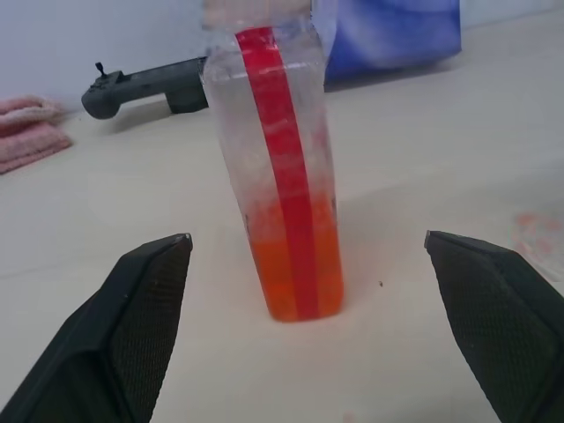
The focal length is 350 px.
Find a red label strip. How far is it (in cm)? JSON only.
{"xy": [257, 43], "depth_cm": 11.9}
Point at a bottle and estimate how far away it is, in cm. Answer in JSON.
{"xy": [263, 78], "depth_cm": 11.9}
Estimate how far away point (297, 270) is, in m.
0.166
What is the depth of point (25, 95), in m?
0.530
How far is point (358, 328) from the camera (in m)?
0.185
